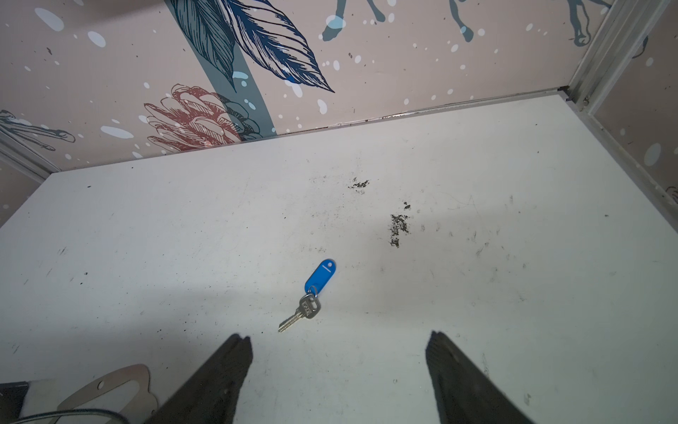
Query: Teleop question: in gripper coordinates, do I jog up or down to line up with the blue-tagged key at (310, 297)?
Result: Down.
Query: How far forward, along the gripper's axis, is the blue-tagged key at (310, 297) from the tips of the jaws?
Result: About 151 millimeters.
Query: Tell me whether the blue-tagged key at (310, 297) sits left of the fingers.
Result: Yes.
